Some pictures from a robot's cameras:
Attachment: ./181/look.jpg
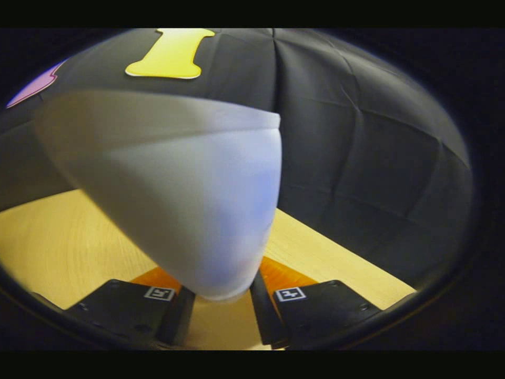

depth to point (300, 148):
57.5cm
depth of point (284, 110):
51.5cm
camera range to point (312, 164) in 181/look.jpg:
58.1cm
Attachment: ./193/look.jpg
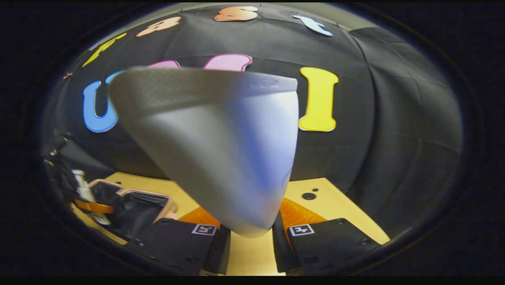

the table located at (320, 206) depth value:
36.1cm
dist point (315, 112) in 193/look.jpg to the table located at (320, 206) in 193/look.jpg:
37.0cm
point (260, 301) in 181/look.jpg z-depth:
6.7cm
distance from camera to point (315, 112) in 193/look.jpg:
43.1cm
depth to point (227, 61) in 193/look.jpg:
32.8cm
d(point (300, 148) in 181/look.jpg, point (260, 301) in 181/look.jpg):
59.5cm
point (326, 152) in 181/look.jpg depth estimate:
54.7cm
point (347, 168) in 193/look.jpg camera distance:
59.9cm
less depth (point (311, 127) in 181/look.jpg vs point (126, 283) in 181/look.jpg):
point (126, 283) in 181/look.jpg
